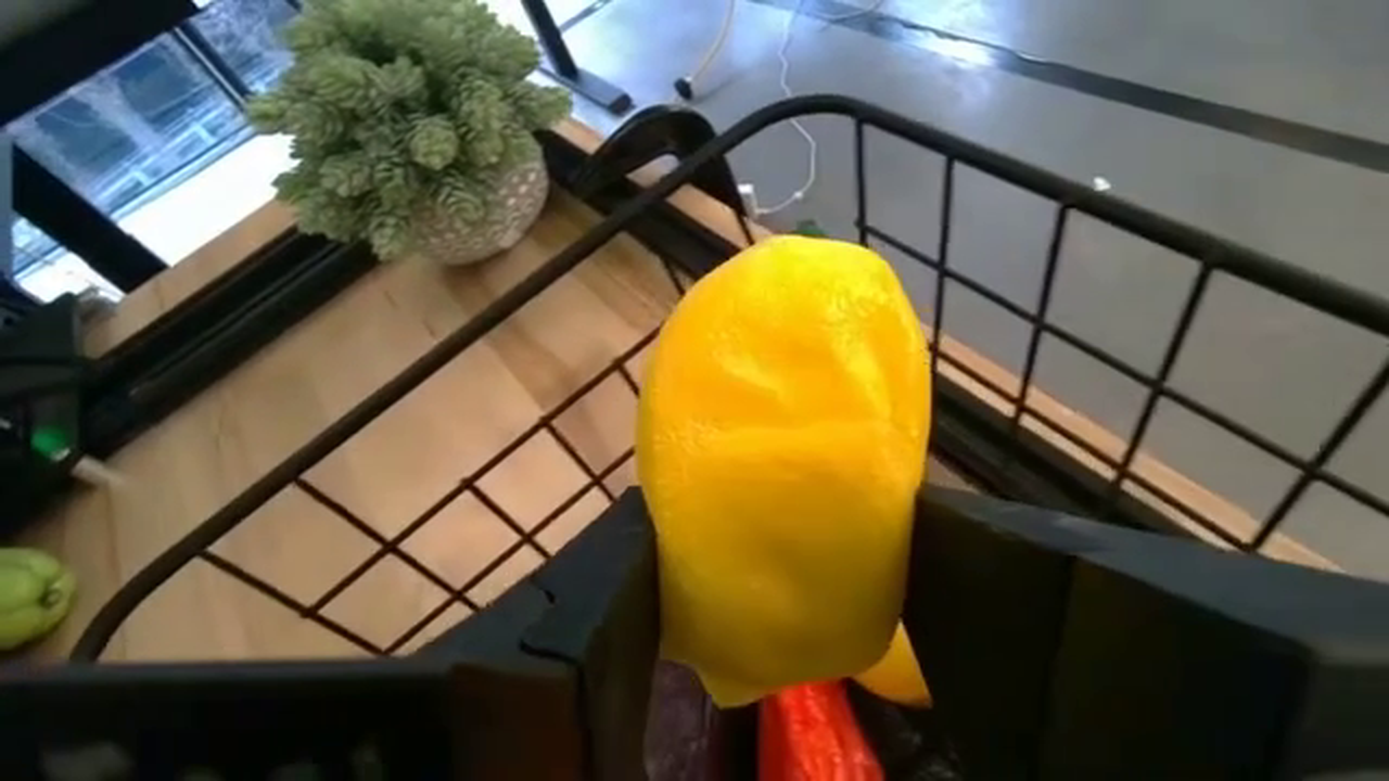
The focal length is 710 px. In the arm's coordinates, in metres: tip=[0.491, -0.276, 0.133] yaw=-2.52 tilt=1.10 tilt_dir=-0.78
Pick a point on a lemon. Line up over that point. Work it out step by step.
Lemon: at (784, 411)
Spot straight below the gripper: (775, 511)
Offset right in the picture ≈ 0.007 m
Offset up in the picture ≈ 0.000 m
Picture right, in the arm's axes = (cos(yaw), sin(yaw)) = (cos(-2.52), sin(-2.52)) = (-0.813, -0.582)
Picture up, in the arm's axes = (-sin(yaw), cos(yaw)) = (0.582, -0.813)
Move = offset right × picture right + offset up × picture up = 0.007 × (-0.813, -0.582) + 0.000 × (0.582, -0.813) = (-0.006, -0.004) m
Target = tip + move = (0.491, -0.276) + (-0.006, -0.004) = (0.485, -0.280) m
Distance to move = √((-0.006)² + (-0.004)²) = 0.007 m
Lined up already (within 0.02 m)? 0.007 < 0.02, so yes
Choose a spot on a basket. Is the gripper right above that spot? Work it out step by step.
Basket: at (1014, 447)
Spot straight below the gripper: (775, 511)
Offset right in the picture ≈ 0.057 m
Offset up in the picture ≈ 0.078 m
Picture right, in the arm's axes = (cos(yaw), sin(yaw)) = (cos(-2.52), sin(-2.52)) = (-0.813, -0.582)
Picture up, in the arm's axes = (-sin(yaw), cos(yaw)) = (0.582, -0.813)
Move = offset right × picture right + offset up × picture up = 0.057 × (-0.813, -0.582) + 0.078 × (0.582, -0.813) = (-0.001, -0.097) m
Target = tip + move = (0.491, -0.276) + (-0.001, -0.097) = (0.490, -0.373) m
Distance to move = √((-0.001)² + (-0.097)²) = 0.097 m
Lined up (within 0.02 m)? 0.097 ≥ 0.02, so no
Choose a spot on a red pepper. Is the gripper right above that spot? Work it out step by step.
Red pepper: at (812, 747)
Spot straight below the gripper: (775, 511)
Offset right in the picture ≈ -0.013 m, ignoring height (the point only appears right of the landing spot because of the viewpoint)
Offset up in the picture ≈ -0.010 m
Picture right, in the arm's axes = (cos(yaw), sin(yaw)) = (cos(-2.52), sin(-2.52)) = (-0.813, -0.582)
Picture up, in the arm's axes = (-sin(yaw), cos(yaw)) = (0.582, -0.813)
Move = offset right × picture right + offset up × picture up = -0.013 × (-0.813, -0.582) + (-0.010) × (0.582, -0.813) = (0.005, 0.016) m
Target = tip + move = (0.491, -0.276) + (0.005, 0.016) = (0.496, -0.260) m
Distance to move = √(0.005² + 0.016²) = 0.017 m
Lined up (within 0.02 m)? 0.017 < 0.02, so yes
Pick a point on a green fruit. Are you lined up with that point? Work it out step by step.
Green fruit: at (35, 578)
Spot straight below the gripper: (775, 511)
Offset right in the picture ≈ -0.375 m
Offset up in the picture ≈ 0.090 m, ignoring height (the point only appears below the landing spot because of the viewpoint)
Picture right, in the arm's axes = (cos(yaw), sin(yaw)) = (cos(-2.52), sin(-2.52)) = (-0.813, -0.582)
Picture up, in the arm's axes = (-sin(yaw), cos(yaw)) = (0.582, -0.813)
Move = offset right × picture right + offset up × picture up = -0.375 × (-0.813, -0.582) + 0.090 × (0.582, -0.813) = (0.357, 0.145) m
Target = tip + move = (0.491, -0.276) + (0.357, 0.145) = (0.848, -0.131) m
Distance to move = √(0.357² + 0.145²) = 0.385 m
Lined up (within 0.02 m)? 0.385 ≥ 0.02, so no
